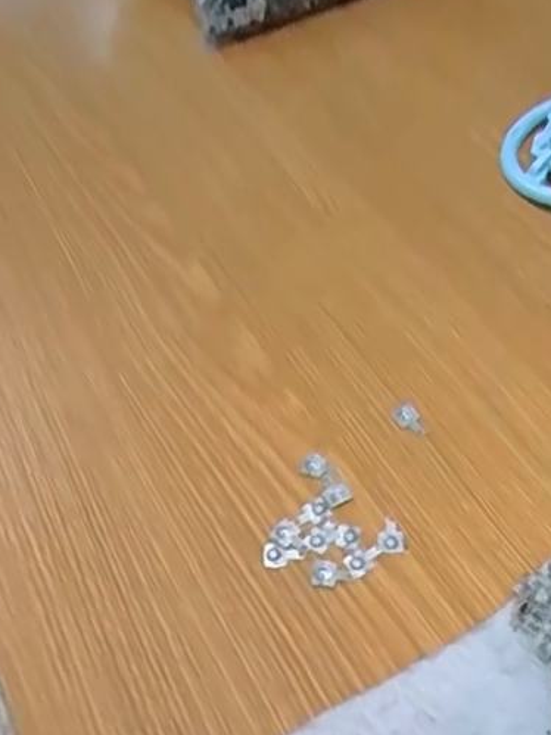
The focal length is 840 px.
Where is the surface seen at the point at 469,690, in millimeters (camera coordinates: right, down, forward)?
(65, 108, 273)

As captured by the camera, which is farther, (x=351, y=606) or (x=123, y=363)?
(x=123, y=363)

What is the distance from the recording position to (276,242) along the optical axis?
470 millimetres

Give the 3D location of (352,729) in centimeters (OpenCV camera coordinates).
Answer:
(2.5, 11.9, 26.9)

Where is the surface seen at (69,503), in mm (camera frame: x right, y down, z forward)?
(-85, 57, 352)

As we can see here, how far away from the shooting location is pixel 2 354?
414 millimetres

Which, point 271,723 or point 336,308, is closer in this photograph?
point 271,723

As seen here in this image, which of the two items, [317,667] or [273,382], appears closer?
[317,667]

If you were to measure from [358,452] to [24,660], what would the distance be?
0.154 metres

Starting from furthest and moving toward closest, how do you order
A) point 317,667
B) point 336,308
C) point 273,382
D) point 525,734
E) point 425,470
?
1. point 336,308
2. point 273,382
3. point 425,470
4. point 317,667
5. point 525,734

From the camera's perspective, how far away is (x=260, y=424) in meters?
0.369

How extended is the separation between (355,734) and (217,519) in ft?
0.345

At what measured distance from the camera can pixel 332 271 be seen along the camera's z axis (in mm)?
444

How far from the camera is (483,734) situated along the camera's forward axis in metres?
0.264

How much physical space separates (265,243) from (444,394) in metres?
0.146

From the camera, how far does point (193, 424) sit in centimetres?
37.3

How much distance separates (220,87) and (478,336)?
296 mm

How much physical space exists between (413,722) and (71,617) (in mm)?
137

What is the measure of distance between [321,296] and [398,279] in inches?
1.63

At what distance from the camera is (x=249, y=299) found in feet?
1.416

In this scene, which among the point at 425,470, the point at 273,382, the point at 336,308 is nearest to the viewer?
the point at 425,470

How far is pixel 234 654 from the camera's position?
298 mm

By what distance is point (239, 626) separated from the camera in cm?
30.6
